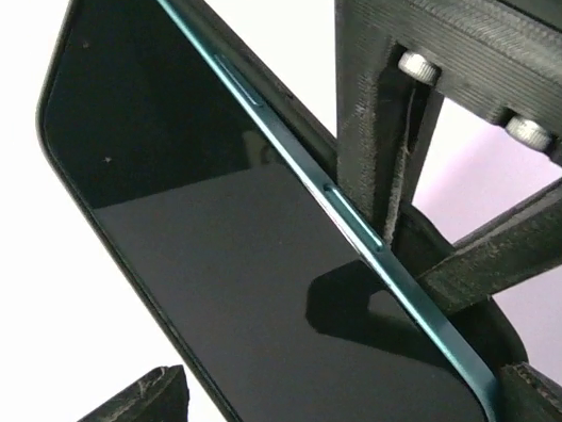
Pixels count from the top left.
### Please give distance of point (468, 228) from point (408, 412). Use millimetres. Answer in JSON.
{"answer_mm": 340}

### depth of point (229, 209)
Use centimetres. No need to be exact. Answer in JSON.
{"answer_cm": 11}

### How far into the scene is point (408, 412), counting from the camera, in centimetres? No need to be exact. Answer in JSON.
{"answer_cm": 10}

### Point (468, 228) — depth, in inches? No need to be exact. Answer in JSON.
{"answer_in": 16}

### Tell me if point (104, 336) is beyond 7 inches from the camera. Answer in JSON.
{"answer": true}

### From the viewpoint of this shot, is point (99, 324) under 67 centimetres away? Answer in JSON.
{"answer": true}

